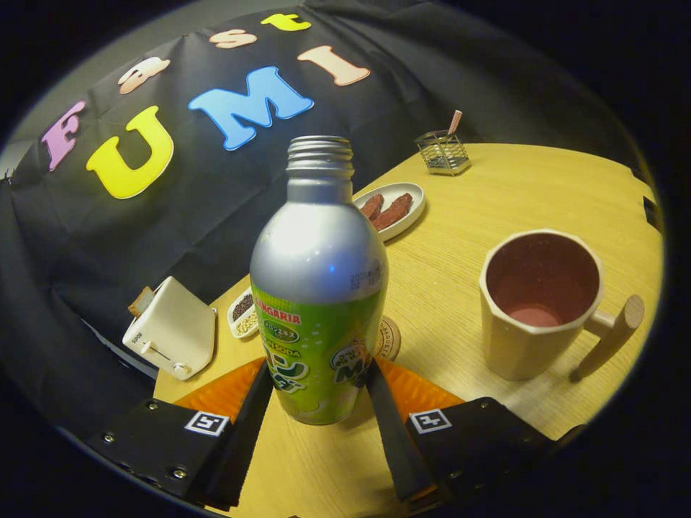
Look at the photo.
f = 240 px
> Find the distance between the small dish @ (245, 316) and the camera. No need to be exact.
Maybe 0.39m.
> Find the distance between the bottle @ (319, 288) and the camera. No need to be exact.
Maybe 0.08m.
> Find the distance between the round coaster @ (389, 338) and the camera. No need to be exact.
Maybe 0.23m.
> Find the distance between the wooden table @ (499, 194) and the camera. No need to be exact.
Maybe 0.33m.
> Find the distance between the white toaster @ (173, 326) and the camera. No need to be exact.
Maybe 0.30m.
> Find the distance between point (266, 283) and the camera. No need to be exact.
Maybe 0.09m.
